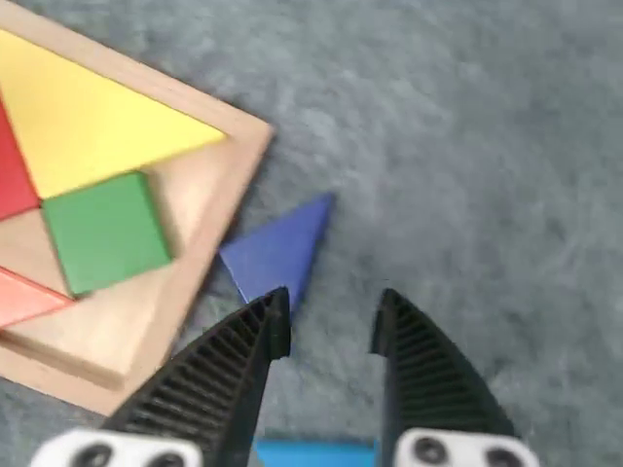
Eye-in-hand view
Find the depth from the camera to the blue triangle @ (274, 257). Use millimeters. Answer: About 169 mm from the camera.
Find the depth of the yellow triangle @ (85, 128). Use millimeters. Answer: About 160 mm from the camera.
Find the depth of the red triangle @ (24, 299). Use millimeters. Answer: About 159 mm from the camera.
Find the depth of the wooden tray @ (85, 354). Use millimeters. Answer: About 168 mm from the camera.
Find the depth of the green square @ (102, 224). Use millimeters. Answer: About 159 mm from the camera.
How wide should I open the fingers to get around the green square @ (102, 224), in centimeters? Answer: roughly 3.7 cm
